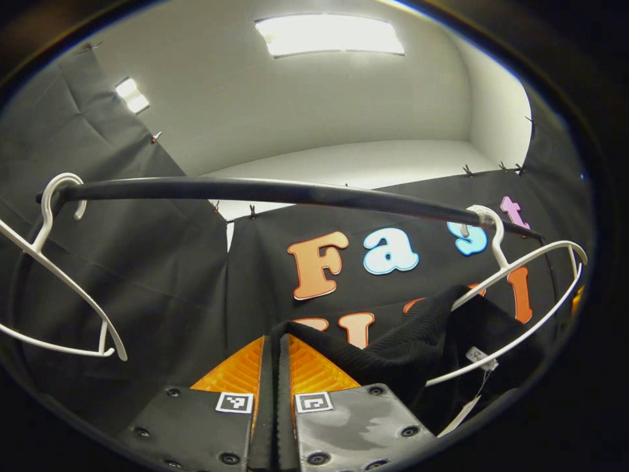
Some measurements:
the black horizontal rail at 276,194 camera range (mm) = 136
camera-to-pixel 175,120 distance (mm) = 1363
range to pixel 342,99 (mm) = 1512
